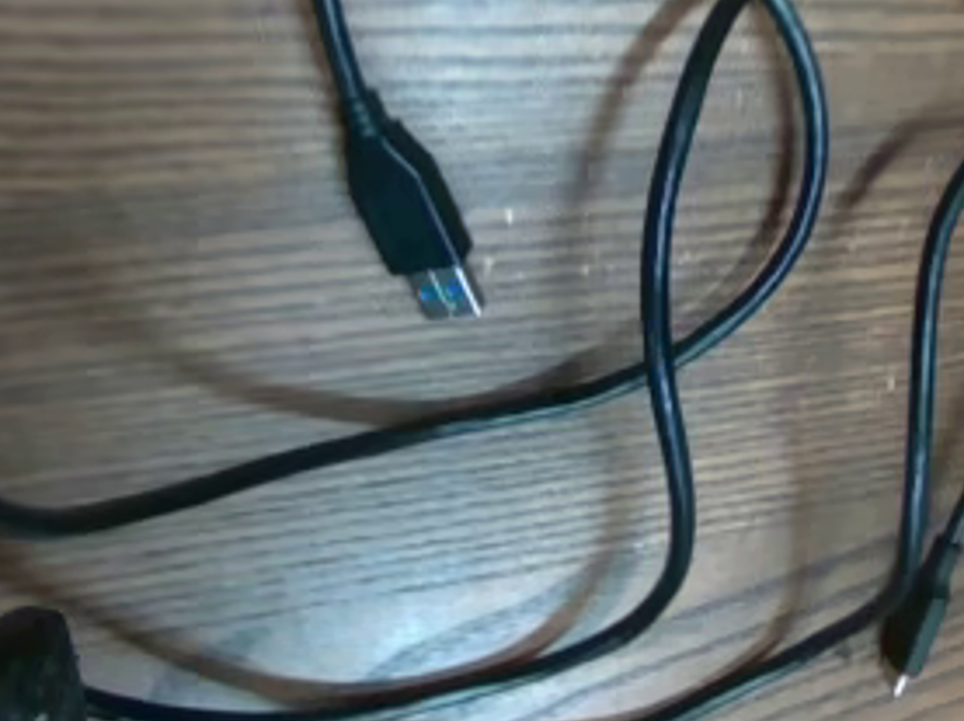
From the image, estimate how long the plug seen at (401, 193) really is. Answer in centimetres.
approximately 4.6cm
